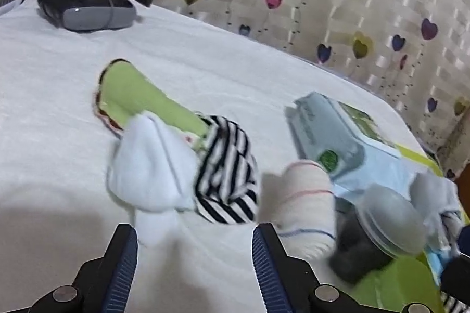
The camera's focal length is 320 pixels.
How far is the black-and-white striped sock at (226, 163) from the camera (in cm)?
24.4
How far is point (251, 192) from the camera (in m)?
0.234
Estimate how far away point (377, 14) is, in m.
0.680
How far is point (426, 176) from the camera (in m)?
0.255
